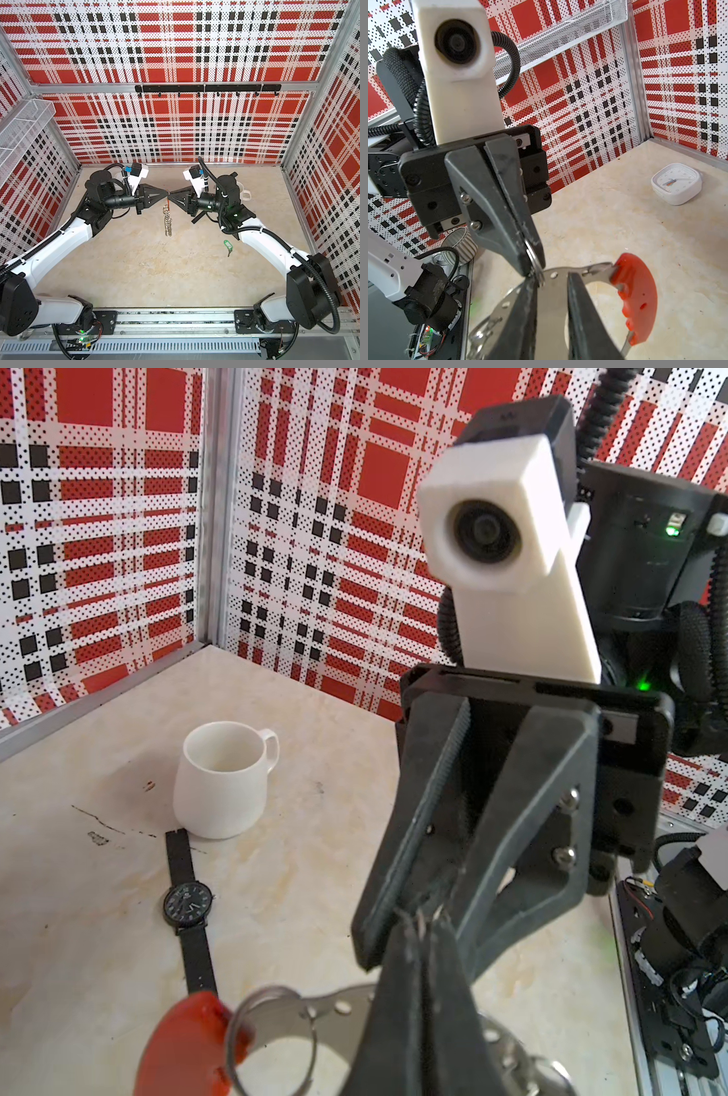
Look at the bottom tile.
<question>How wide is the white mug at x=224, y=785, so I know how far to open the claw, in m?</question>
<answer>0.090 meters.</answer>
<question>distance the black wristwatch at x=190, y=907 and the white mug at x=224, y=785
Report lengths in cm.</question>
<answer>10.5 centimeters.</answer>
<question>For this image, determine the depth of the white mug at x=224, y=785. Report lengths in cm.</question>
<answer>43.9 centimeters.</answer>
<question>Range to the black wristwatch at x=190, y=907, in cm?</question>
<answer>40.4 centimeters.</answer>
